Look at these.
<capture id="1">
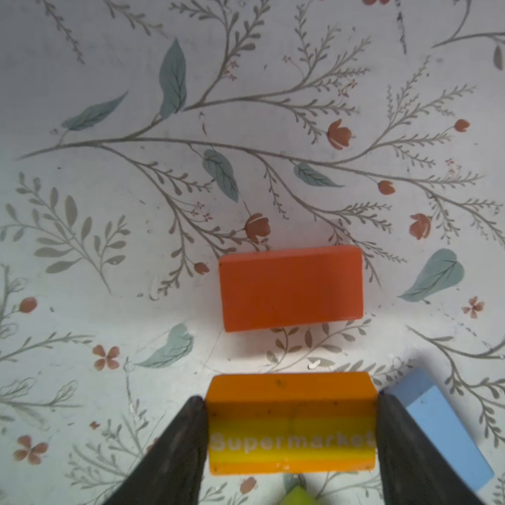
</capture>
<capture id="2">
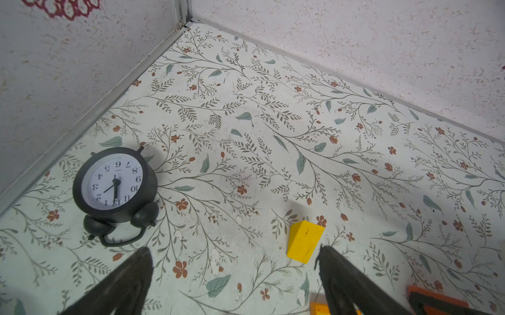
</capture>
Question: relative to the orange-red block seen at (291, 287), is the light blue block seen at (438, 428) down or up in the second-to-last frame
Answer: down

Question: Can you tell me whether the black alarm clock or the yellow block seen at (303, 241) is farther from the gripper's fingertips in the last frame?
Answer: black alarm clock

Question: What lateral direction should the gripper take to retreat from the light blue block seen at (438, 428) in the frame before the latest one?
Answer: left

